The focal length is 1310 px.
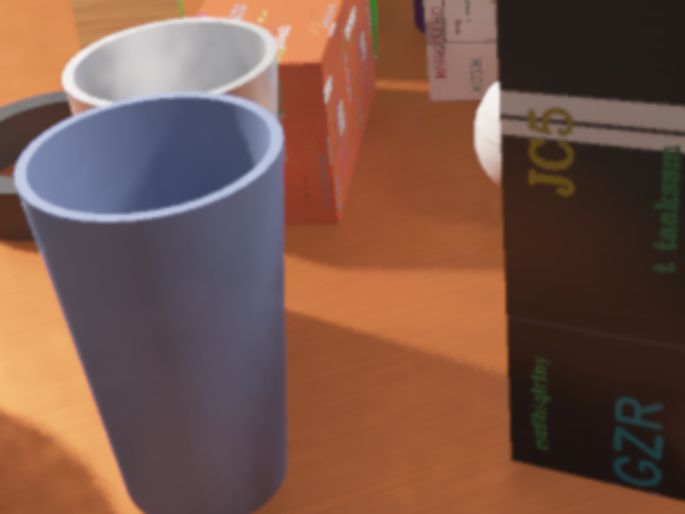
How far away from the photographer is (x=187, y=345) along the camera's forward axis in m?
0.349

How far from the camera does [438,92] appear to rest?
2.034 feet

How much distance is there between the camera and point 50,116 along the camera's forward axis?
2.002 feet

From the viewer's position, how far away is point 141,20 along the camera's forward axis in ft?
2.191

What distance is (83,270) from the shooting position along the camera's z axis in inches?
13.26

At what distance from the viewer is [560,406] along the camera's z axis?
0.390m

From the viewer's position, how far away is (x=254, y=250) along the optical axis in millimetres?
346

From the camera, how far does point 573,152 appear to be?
34.4 cm

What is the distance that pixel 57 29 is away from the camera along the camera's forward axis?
755 mm
